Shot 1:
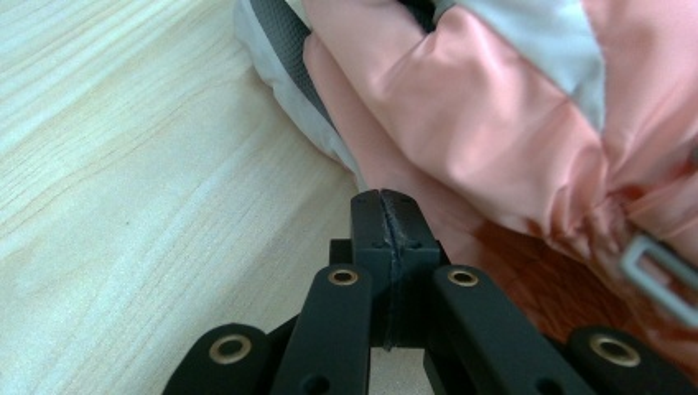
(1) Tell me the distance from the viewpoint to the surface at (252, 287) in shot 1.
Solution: 12 cm.
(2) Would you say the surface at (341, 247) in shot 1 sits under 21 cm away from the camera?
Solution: Yes.
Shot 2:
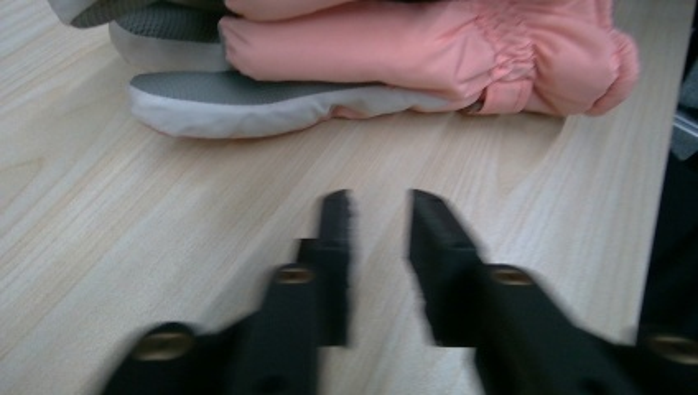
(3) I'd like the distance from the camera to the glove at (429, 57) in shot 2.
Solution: 14 cm.
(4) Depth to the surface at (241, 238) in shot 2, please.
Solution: 14 cm.
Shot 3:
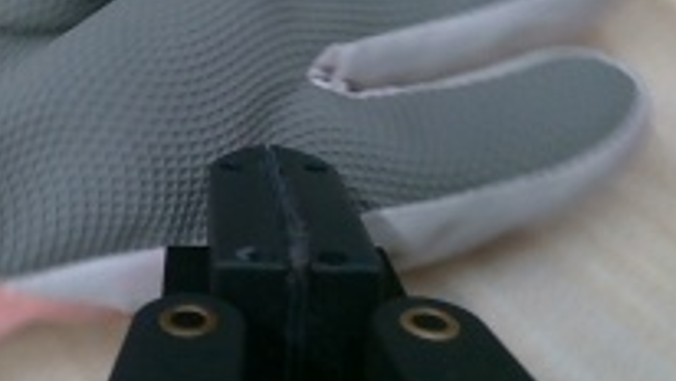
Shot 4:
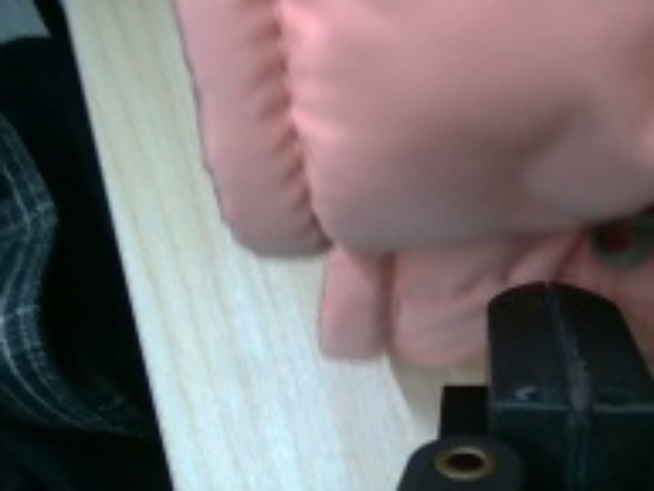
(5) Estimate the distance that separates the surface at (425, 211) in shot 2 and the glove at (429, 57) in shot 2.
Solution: 8 cm.
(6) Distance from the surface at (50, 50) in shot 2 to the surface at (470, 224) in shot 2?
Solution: 21 cm.
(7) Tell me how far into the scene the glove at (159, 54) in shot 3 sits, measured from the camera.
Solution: 9 cm.
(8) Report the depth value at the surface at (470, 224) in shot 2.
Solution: 15 cm.
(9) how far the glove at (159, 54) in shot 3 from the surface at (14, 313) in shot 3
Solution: 4 cm.
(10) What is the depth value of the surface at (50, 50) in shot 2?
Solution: 16 cm.
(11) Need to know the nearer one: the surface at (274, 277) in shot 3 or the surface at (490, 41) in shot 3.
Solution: The surface at (274, 277) in shot 3.
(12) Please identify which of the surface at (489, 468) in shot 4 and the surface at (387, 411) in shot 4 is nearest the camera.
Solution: The surface at (489, 468) in shot 4.
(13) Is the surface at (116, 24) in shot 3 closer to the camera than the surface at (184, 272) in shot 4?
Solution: Yes.
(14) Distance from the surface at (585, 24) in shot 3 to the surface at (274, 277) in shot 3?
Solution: 9 cm.
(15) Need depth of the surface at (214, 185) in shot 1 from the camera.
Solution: 13 cm.
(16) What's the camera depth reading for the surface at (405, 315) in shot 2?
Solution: 13 cm.
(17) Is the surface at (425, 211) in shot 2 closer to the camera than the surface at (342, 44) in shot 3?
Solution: Yes.
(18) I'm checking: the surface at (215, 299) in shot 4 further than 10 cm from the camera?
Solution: Yes.
